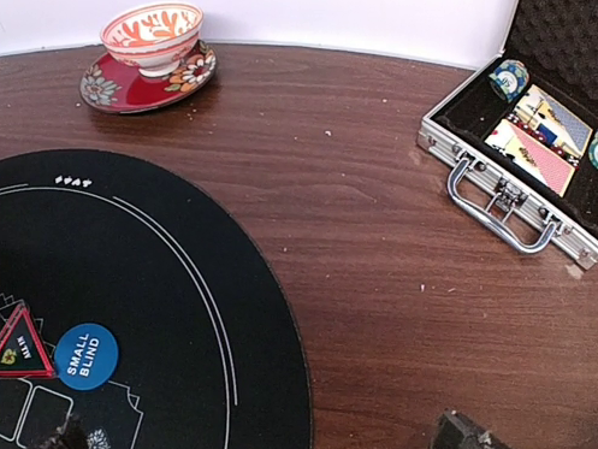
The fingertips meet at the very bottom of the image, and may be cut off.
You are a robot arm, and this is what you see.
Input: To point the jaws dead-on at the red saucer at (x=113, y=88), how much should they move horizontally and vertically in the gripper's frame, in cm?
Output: left 16.5; up 6.2
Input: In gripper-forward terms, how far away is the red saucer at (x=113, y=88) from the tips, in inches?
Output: 15.3
